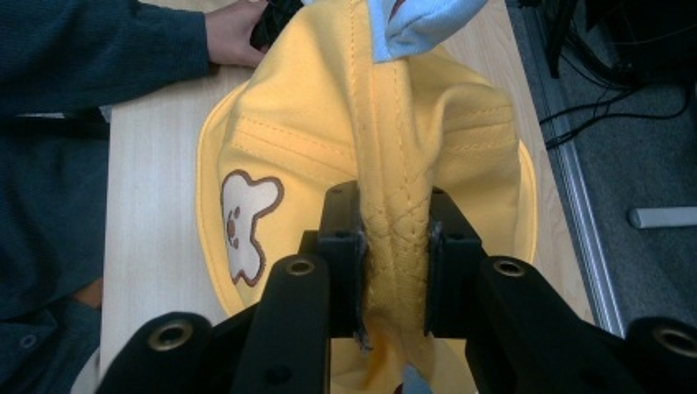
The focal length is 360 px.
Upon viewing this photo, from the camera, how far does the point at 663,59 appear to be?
1.359 m

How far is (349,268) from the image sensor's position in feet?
0.260

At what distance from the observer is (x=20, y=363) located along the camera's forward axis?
36.1 cm

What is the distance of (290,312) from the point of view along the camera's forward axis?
60mm

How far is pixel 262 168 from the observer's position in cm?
13.4

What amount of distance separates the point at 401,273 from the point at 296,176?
57mm

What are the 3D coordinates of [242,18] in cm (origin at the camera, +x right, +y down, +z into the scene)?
(-12.7, -21.4, 42.8)

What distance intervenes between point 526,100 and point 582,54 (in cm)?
123.3

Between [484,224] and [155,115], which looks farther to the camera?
[155,115]

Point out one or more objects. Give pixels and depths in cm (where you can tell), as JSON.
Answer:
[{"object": "blue ear", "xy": [420, 20], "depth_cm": 7.7}, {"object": "hat", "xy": [346, 123]}]

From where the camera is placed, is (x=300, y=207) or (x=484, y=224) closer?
(x=300, y=207)

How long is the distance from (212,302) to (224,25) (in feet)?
1.069

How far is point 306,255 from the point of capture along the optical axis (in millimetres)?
77

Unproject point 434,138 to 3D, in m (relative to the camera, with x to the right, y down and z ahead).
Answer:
(0.022, -0.015, 0.091)

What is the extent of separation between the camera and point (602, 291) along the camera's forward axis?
1.199 metres

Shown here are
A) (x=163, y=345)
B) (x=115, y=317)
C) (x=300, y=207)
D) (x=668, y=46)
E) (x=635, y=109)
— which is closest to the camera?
(x=163, y=345)

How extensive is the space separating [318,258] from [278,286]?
1.2 cm

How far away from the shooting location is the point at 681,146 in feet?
4.779
